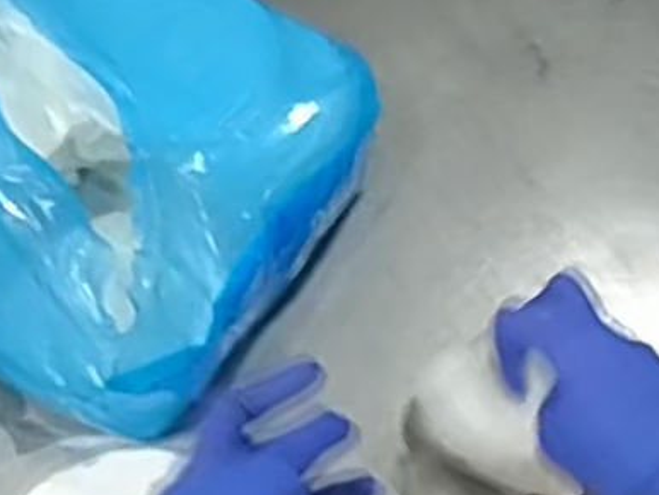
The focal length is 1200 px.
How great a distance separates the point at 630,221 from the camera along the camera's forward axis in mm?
710

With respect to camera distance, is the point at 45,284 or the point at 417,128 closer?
the point at 45,284

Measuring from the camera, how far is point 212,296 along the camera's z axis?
1.997ft

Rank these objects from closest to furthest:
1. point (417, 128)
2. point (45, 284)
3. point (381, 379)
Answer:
point (45, 284) < point (381, 379) < point (417, 128)

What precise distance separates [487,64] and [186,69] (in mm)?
205

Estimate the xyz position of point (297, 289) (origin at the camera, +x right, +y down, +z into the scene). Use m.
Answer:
(-0.018, 0.024, 0.699)

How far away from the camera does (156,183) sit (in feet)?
2.072

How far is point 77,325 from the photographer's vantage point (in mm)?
592

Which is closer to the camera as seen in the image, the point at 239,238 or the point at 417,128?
the point at 239,238

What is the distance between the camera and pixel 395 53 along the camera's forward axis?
0.775 m

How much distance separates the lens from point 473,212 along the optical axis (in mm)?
719

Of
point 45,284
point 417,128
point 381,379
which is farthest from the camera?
point 417,128

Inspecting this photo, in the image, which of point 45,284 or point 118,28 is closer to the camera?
point 45,284

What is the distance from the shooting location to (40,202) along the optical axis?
1.984 ft

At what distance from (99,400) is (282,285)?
0.119 m

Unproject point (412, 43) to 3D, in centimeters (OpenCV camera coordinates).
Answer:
(5.4, -13.2, 78.0)

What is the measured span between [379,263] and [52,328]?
0.647 ft

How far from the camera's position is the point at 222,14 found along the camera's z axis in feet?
2.290

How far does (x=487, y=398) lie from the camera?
23.37 inches

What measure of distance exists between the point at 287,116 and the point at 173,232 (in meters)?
0.096

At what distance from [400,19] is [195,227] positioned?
24.7 centimetres

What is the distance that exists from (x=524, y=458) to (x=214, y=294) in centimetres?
17.4

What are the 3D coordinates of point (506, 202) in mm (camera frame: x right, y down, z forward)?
(107, -27, 722)
